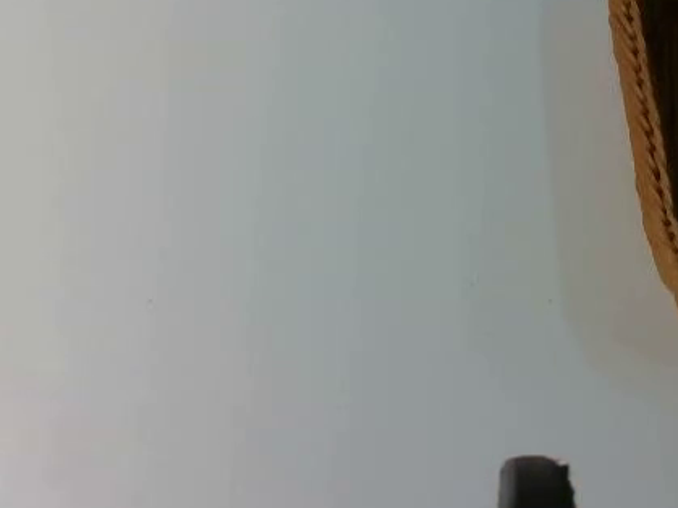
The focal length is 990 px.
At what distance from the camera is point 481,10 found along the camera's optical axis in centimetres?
63.4

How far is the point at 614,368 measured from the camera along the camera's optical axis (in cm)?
45.9

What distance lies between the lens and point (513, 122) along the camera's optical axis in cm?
56.7

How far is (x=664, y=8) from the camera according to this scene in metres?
0.611

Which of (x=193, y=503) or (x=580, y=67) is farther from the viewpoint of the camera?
(x=580, y=67)

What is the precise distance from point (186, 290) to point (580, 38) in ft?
0.973

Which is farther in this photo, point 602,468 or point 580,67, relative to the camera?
point 580,67

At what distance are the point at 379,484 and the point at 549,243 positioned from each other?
0.161 meters

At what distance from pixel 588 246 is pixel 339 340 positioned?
0.140 m

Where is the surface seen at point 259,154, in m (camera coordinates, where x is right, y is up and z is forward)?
(-0.044, 0.056, 0.557)

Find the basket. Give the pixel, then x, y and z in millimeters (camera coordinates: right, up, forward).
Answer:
[661, 143], at (158, 54, 478)

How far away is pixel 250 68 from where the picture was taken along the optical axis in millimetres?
604

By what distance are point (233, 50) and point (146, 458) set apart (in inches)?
10.85

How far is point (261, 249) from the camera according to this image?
51.3cm

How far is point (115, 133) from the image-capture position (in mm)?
571

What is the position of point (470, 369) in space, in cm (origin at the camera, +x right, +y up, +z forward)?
(6.1, -5.4, 46.2)

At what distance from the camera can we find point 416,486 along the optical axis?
16.77 inches
